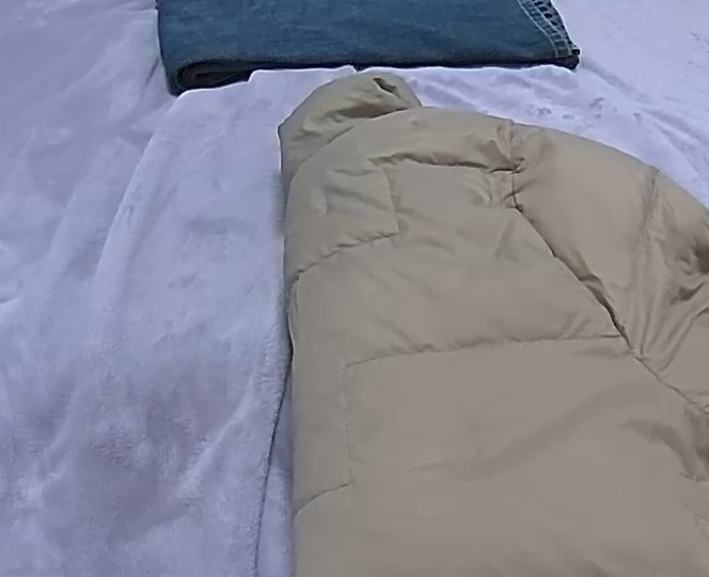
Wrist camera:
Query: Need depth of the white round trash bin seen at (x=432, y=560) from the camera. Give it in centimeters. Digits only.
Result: not visible
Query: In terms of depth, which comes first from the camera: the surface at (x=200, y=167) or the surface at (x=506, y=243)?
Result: surface at (x=506, y=243)
